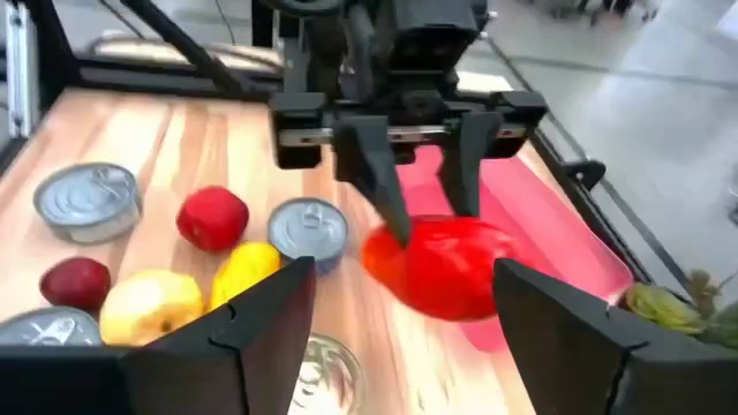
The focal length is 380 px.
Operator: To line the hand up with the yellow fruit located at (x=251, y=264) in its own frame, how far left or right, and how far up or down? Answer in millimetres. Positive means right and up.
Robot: (-116, -110)
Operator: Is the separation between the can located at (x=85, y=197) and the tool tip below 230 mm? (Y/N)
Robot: N
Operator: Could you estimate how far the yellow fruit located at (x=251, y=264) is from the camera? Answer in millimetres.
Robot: 338
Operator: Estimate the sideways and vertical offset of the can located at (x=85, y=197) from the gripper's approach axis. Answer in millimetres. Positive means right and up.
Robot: (-291, -63)
